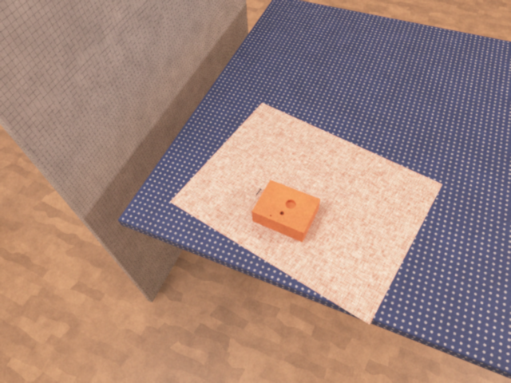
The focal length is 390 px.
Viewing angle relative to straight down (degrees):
34
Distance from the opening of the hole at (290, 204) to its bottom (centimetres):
1
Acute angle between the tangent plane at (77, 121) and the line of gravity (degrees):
0
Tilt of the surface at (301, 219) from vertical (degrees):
90
